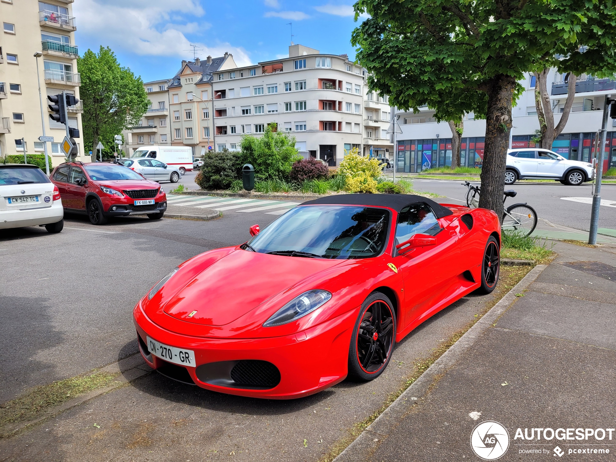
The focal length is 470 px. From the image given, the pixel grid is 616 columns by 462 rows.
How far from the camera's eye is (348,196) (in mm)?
4738

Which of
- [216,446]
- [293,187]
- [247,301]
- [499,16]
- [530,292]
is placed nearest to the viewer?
[216,446]

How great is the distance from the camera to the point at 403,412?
2.94m

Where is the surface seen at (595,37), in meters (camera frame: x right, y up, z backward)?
(3.73, 2.51, -6.14)

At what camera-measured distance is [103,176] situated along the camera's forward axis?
12172 mm

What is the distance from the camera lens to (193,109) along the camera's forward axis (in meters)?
75.1

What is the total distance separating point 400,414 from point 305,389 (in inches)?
23.7

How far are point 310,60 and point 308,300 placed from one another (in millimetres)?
61053

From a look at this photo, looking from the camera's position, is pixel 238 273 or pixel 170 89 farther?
pixel 170 89

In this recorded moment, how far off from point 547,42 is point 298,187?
1284 centimetres

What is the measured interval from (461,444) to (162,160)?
111 feet

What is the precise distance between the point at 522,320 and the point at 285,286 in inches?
106

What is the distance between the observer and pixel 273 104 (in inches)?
2510

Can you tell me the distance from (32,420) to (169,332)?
3.15ft

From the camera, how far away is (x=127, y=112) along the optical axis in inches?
2165

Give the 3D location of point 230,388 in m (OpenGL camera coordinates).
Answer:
(-0.49, -0.98, -2.95)

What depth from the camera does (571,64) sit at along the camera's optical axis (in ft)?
23.8

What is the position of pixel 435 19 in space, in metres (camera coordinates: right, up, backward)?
(2.09, 3.46, -7.75)

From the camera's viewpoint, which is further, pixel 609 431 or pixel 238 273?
pixel 238 273

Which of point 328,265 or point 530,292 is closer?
point 328,265

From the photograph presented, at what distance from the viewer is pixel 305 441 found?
2703 millimetres

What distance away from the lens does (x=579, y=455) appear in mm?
2553

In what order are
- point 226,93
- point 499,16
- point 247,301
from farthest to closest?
point 226,93
point 499,16
point 247,301
